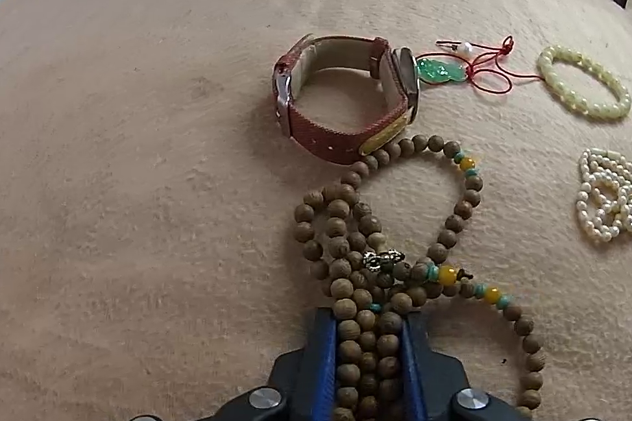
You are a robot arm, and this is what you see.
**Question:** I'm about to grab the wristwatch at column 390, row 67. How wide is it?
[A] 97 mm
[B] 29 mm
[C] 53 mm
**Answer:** C

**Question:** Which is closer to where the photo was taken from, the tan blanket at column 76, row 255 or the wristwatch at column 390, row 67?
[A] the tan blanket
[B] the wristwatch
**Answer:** A

